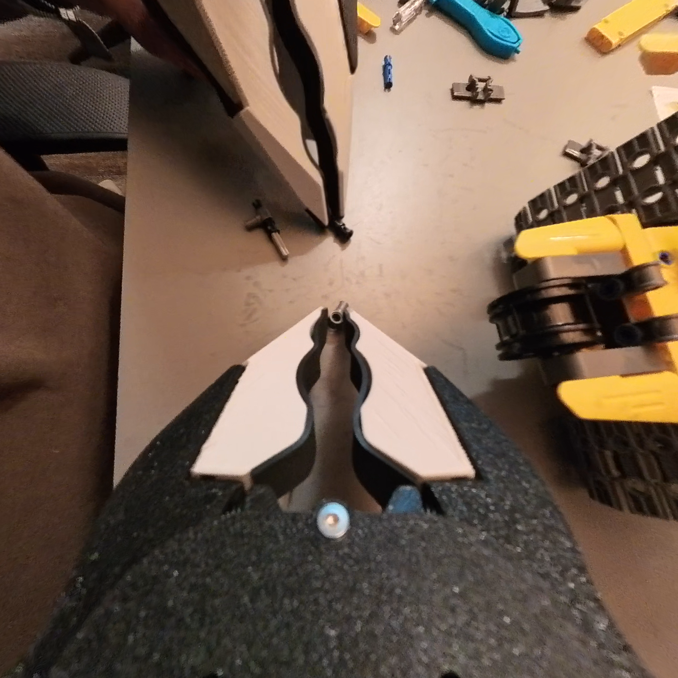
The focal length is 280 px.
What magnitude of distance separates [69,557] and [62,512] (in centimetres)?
1.9

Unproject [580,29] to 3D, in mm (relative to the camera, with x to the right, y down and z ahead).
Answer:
(198, -253, 233)

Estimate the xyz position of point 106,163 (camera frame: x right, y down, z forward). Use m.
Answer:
(-0.763, -0.577, 0.934)

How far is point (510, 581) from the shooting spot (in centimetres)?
4.5

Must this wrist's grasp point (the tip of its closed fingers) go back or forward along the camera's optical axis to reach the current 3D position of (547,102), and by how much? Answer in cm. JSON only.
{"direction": "forward", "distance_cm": 5.8}

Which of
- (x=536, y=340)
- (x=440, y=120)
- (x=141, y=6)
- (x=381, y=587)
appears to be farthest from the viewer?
(x=440, y=120)

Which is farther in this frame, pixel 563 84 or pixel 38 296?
pixel 563 84

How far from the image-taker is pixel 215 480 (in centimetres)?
6.3

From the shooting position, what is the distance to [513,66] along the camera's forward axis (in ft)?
0.712

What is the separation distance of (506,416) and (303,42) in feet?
0.668

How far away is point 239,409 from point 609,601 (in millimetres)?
196

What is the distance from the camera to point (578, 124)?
20.8cm

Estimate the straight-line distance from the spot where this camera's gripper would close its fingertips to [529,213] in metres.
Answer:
0.116

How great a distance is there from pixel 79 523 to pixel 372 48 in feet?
1.106

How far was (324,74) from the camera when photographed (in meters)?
0.132

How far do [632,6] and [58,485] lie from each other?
0.504 m

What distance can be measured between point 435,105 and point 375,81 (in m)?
0.046

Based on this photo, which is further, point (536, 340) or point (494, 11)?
point (494, 11)

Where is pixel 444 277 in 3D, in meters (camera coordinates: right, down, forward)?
(0.063, -0.037, 0.170)

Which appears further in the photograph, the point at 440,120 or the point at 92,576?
the point at 440,120

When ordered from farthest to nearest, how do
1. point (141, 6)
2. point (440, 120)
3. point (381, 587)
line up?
point (440, 120) > point (141, 6) > point (381, 587)

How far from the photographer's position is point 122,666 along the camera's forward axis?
0.037 meters

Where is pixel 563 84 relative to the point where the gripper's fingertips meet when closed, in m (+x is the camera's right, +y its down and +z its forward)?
(0.171, -0.179, 0.064)

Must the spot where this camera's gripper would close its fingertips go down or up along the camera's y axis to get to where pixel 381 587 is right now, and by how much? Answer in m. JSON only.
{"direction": "down", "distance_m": 0.053}

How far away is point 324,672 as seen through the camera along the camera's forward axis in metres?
0.037

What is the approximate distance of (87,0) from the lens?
0.138 meters

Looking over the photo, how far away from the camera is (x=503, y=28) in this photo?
0.212 metres
